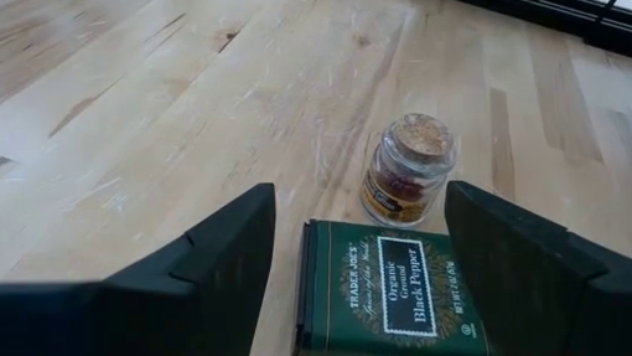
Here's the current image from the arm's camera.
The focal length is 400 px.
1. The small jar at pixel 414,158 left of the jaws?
No.
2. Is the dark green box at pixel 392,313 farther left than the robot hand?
No.
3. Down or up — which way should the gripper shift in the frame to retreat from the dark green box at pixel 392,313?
Up.
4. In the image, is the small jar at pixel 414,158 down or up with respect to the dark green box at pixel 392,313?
Up.
